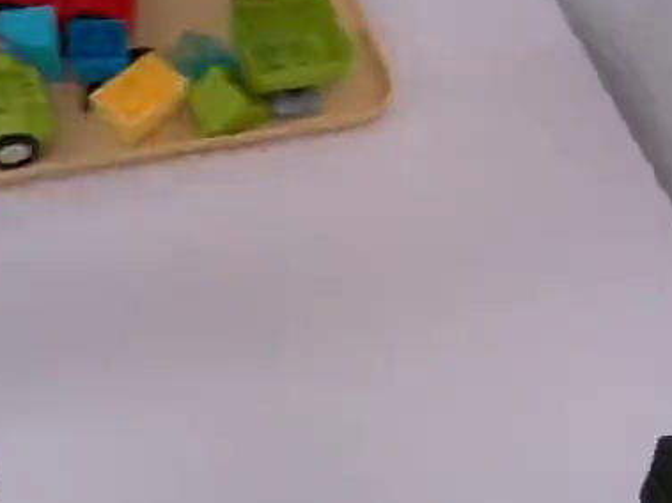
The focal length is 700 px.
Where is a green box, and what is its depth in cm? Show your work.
Pixel: (291, 43)
Edge pixels: (236, 47), (345, 31)
Size in the image = √((345 - 236)² + (47 - 31)²) = 110 px
True size ≈ 6.9 cm
Depth = focal length × true size / size in the image = 700 × 6.9 / 110 = 43.9 cm
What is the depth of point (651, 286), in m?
0.43
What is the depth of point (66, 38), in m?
0.42
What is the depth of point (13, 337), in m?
0.35
